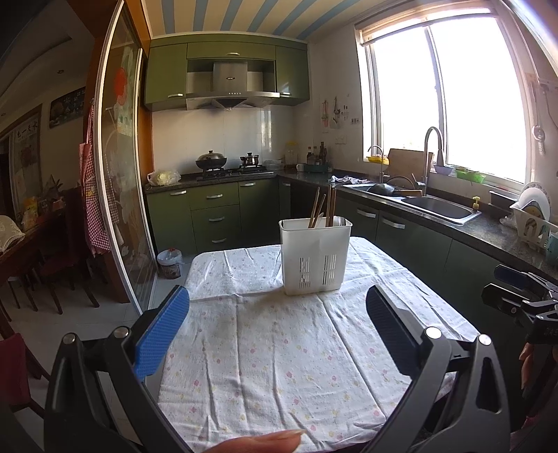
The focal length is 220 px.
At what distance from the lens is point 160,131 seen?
197.3 centimetres

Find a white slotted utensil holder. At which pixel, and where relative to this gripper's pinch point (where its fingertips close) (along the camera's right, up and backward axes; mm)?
[316,256], offset (79, -23, -299)

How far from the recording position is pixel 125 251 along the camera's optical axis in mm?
1093

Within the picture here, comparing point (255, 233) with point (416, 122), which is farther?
point (255, 233)

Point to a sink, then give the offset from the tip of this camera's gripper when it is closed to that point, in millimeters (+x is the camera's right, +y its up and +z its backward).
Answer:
(436, 207), offset (923, 154, -862)

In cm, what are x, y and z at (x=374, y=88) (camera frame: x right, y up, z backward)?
(86.1, 124.2, -146.3)

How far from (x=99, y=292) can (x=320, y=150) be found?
2.596 meters

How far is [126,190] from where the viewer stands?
4.024 ft

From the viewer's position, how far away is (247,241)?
2208 millimetres

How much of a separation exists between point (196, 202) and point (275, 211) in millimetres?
803

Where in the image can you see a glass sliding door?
(119, 209)

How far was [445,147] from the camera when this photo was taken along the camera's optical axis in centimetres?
103.7

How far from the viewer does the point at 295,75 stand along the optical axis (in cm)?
194.7

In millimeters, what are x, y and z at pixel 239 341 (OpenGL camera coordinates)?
(-67, -199, -336)

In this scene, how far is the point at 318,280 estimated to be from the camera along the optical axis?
0.454 m

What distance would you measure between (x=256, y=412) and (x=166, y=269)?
1809 mm

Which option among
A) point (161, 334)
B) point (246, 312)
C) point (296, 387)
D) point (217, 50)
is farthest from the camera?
point (217, 50)

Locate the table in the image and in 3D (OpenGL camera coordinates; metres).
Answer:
[279, 348], at (0.004, -0.202, -0.320)

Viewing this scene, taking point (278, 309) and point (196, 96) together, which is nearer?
point (278, 309)

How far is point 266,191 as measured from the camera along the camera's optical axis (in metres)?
2.091

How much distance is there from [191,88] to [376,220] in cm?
232.5
